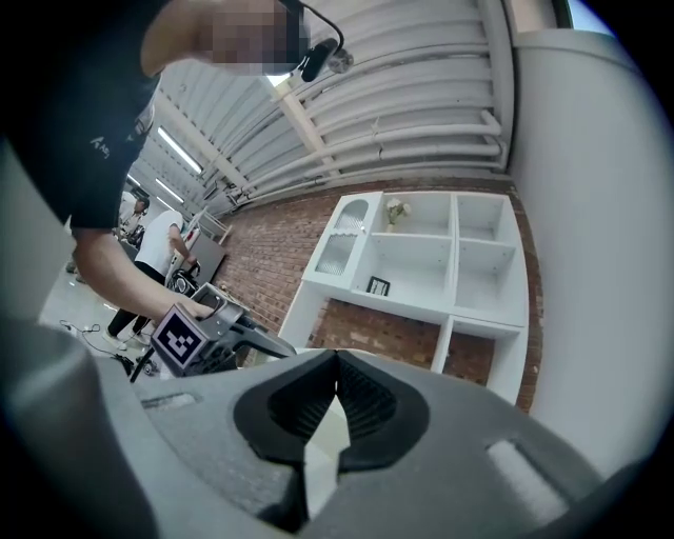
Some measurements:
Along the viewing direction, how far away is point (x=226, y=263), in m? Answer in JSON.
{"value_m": 2.10}
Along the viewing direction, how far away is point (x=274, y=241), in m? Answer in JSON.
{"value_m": 1.77}
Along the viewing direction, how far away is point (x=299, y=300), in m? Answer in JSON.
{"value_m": 0.85}
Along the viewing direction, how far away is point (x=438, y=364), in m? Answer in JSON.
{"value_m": 0.44}
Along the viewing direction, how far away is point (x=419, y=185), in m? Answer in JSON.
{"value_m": 1.24}
